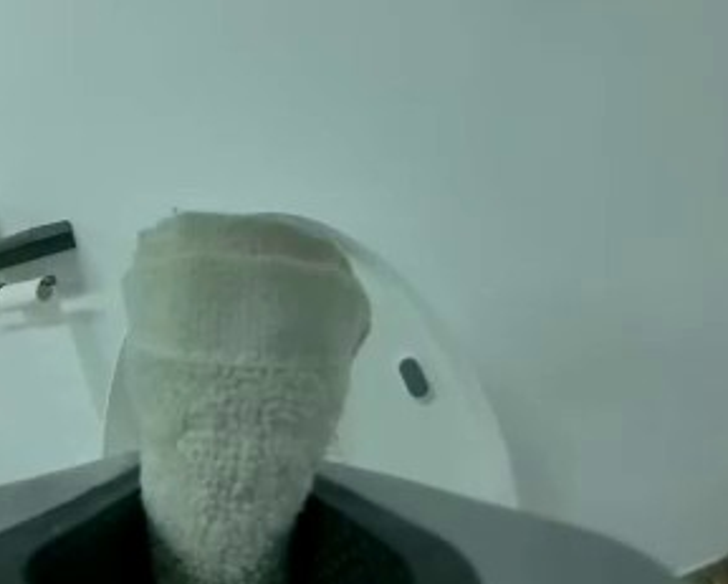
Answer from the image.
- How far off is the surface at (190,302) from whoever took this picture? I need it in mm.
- 75 millimetres
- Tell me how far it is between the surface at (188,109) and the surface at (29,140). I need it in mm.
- 317 millimetres
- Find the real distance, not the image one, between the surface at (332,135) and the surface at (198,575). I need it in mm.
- 467 millimetres
